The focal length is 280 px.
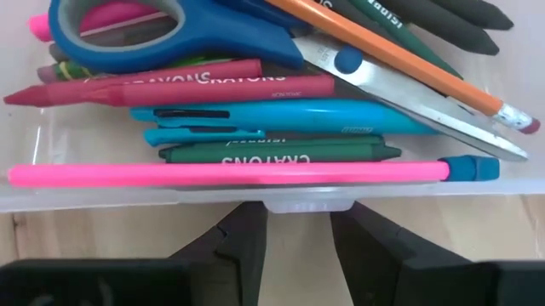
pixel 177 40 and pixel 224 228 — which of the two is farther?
pixel 177 40

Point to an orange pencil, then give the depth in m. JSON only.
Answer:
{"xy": [400, 63], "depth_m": 0.099}

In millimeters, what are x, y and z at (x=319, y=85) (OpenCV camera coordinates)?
(17, -25, 100)

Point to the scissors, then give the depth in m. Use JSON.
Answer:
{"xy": [256, 38], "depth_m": 0.096}

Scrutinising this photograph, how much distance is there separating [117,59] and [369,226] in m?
0.096

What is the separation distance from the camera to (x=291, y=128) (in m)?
0.104

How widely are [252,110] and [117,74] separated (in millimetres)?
49

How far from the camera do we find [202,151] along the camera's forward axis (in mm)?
99

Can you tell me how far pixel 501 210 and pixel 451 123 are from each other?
0.192 ft

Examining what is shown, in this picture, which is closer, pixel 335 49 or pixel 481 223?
pixel 335 49

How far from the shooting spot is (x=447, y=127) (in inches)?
4.19

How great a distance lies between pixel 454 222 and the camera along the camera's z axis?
0.124 meters

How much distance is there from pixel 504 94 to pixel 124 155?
186 millimetres

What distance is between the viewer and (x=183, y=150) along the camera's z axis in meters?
0.099

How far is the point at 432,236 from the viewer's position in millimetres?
117

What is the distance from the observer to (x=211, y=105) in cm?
10.0

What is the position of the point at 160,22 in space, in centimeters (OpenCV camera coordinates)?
(-4.3, -5.0, 10.4)

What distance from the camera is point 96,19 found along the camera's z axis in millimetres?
102
